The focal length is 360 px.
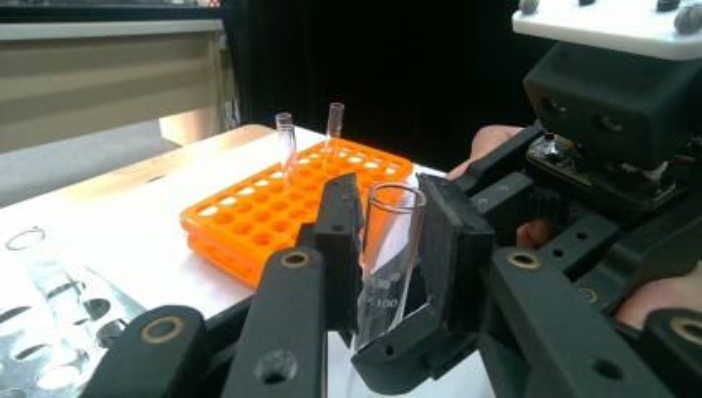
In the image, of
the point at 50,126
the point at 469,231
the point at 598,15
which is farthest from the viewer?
the point at 50,126

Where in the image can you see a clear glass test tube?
[386,249]

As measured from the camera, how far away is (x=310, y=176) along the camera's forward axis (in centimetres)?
38.3

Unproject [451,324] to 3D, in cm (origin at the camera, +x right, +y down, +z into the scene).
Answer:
(2.3, 2.9, 8.2)

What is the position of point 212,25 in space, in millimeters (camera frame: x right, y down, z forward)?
(-593, -745, 1536)

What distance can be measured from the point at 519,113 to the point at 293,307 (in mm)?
1077

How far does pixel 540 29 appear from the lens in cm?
10.9

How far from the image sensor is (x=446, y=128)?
1.13m

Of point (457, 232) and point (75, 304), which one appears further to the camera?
point (75, 304)

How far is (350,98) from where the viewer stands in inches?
51.54

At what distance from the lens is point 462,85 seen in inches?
41.34

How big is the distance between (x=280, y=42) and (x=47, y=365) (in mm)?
1398

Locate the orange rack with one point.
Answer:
(249, 224)

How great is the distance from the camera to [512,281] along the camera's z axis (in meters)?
0.06

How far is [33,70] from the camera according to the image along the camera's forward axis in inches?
47.25

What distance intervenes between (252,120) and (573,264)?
1510 millimetres

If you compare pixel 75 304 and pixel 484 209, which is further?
pixel 75 304

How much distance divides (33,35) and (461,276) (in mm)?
1565

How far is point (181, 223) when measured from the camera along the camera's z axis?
305 millimetres
